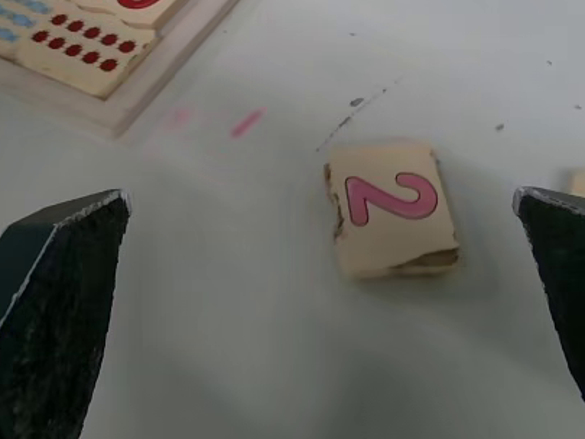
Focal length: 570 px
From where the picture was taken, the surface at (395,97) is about 15.6 cm away.
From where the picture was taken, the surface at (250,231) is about 13.4 cm away.
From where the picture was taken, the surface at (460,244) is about 13.2 cm away.
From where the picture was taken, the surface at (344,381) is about 11.6 cm away.
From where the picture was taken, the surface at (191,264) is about 12.9 cm away.
